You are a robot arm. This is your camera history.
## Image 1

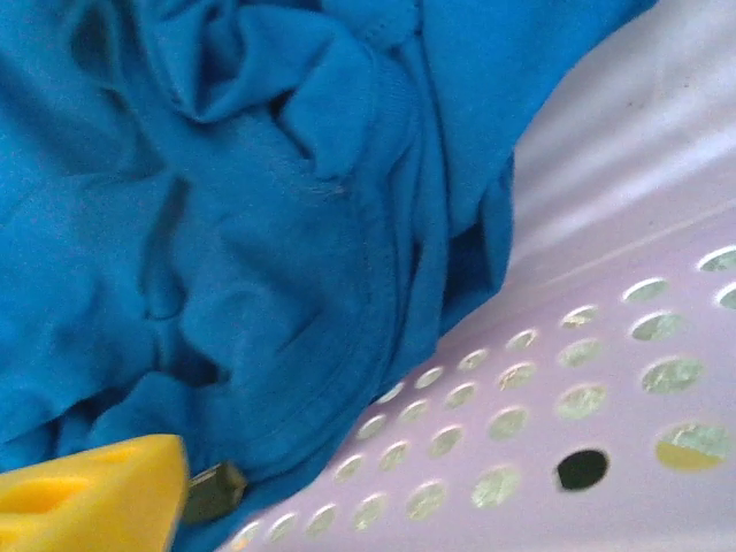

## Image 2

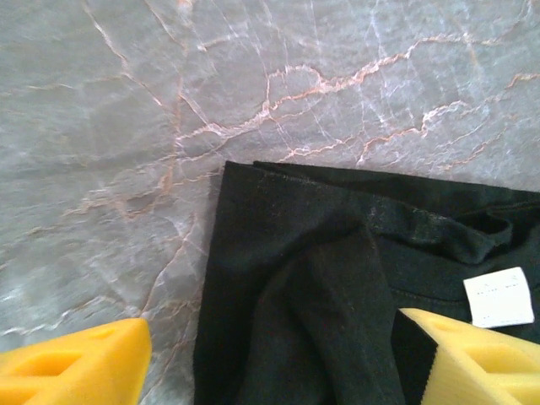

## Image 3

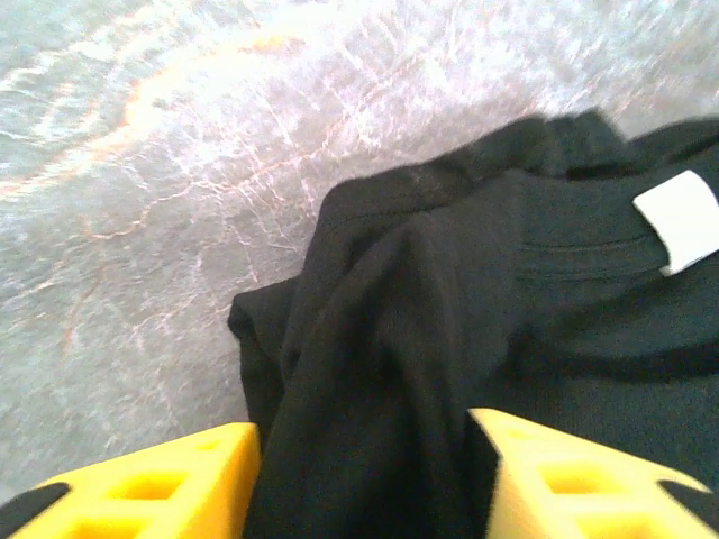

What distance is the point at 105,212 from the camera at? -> 151 millimeters.
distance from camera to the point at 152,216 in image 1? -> 132 millimeters.
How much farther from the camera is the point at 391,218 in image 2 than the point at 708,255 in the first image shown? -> 52 millimeters.
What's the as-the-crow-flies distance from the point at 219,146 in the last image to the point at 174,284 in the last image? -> 55 millimeters.
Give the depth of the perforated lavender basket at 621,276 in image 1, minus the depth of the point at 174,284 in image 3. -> -34 millimeters.
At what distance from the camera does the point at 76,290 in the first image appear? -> 152 millimeters.
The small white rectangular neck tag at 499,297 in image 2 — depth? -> 156 millimeters.
